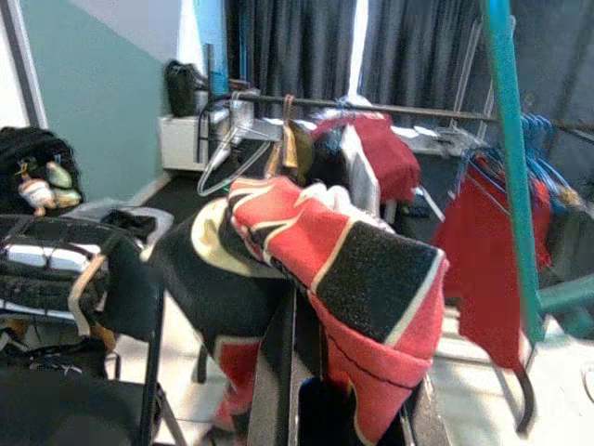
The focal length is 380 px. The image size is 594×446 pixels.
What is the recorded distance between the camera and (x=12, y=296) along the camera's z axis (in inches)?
29.69

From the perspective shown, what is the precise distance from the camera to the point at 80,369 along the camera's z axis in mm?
967

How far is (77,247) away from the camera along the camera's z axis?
791 mm

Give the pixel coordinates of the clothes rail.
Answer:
(390, 111)

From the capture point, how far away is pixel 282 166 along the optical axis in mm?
1083

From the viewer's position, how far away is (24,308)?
76.6cm

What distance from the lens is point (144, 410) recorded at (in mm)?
766

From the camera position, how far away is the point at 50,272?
75.9cm

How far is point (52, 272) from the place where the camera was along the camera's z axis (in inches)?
29.89
